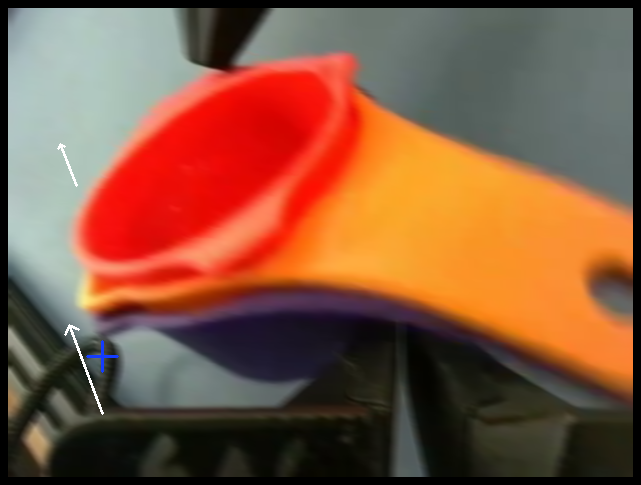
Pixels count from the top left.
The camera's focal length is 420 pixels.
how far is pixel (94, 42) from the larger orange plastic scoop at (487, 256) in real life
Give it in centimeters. 25.2
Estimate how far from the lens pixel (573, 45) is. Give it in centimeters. 12.9
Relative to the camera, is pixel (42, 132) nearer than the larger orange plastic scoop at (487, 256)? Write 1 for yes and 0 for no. 0
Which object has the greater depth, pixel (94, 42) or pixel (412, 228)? pixel (94, 42)
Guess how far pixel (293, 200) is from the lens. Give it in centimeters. 9.0
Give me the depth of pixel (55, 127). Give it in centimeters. 24.2
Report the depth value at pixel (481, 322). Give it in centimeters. 7.6
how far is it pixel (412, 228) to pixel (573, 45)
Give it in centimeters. 10.0
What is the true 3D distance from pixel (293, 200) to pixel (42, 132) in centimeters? 22.1
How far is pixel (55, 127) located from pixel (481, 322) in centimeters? 25.2
